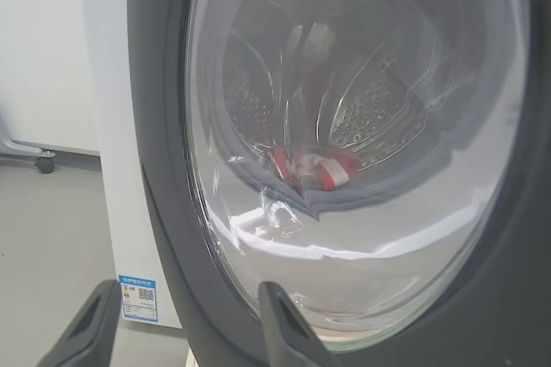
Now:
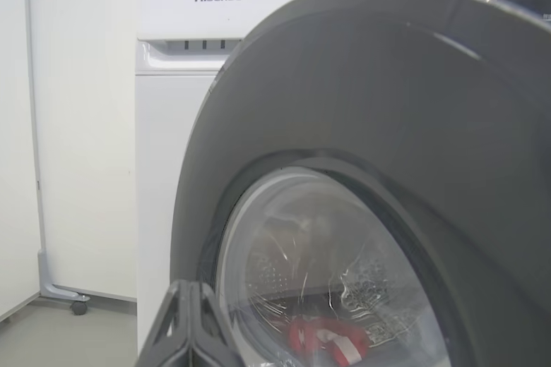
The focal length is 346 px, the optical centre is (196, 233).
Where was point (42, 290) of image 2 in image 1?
[0, 146]
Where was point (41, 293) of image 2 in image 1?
[0, 149]
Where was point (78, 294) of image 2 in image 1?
[42, 150]
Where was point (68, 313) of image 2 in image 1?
[34, 171]
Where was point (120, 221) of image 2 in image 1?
[75, 59]
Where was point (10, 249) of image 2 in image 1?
out of view
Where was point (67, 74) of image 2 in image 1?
out of view
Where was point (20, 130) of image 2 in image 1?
out of view
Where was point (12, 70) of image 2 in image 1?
out of view
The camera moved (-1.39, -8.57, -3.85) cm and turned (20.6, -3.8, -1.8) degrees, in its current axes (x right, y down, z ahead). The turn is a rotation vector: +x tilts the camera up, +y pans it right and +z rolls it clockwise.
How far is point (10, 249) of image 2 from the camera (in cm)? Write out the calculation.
Match in image 1: out of view, so can't triangulate
Depth by eye ~ 103.1 cm
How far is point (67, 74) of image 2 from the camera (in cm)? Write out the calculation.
Match in image 1: out of view, so can't triangulate
Depth by eye ~ 99.1 cm
